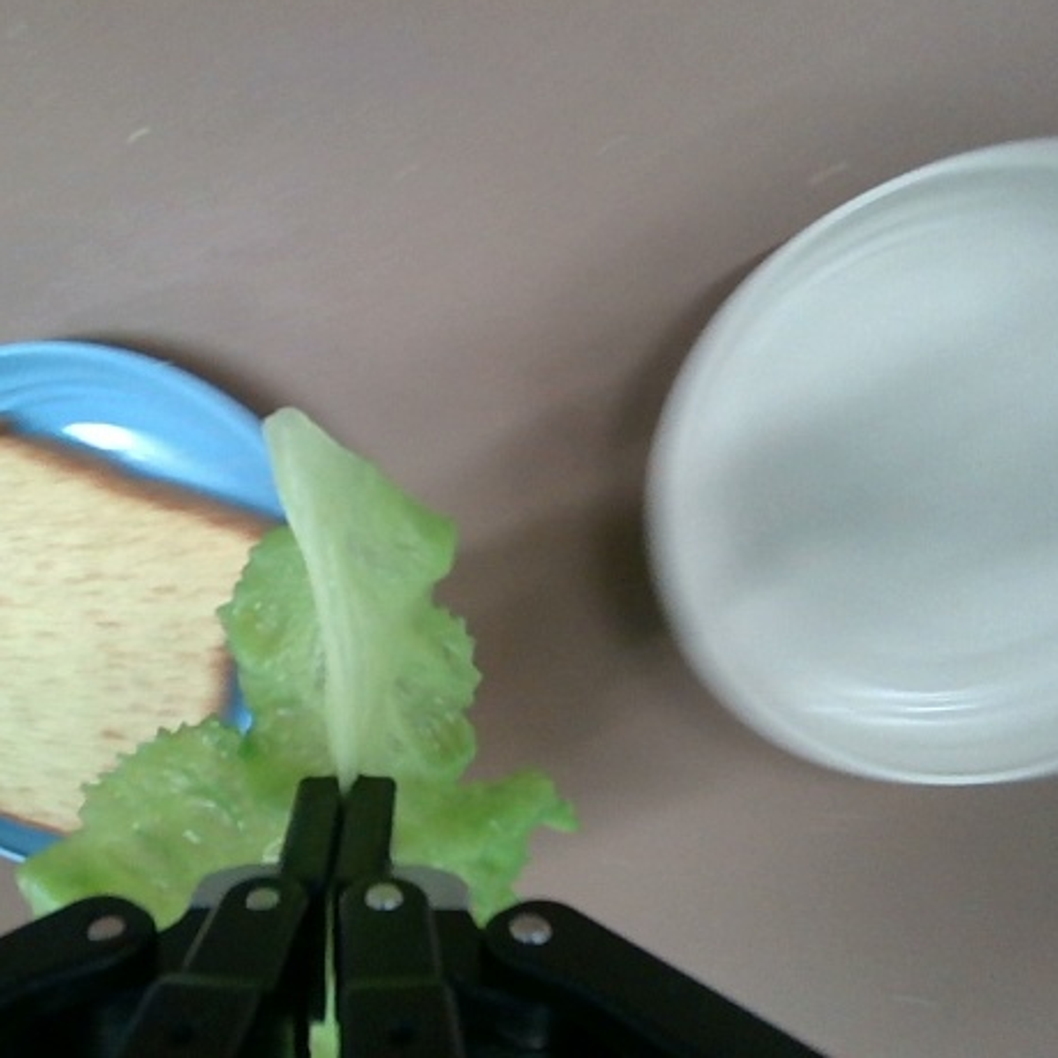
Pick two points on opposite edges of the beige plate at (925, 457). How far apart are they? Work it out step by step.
Physical size ≈ 20.4 cm
Edges: (893, 180), (893, 780)
Apparent size = 780 − 180 = 600 px
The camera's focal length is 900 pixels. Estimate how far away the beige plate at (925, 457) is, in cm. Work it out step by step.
Depth = focal length × physical size ÷ apparent size = 900 × 20.4 ÷ 600 = 30.6 cm
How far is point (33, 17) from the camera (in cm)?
28.9
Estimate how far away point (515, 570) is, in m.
0.33
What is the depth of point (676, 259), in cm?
29.5
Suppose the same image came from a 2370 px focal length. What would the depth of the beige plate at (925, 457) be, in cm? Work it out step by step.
Depth = focal length × physical size ÷ apparent size = 2370 × 20.4 ÷ 600 = 80.6 cm
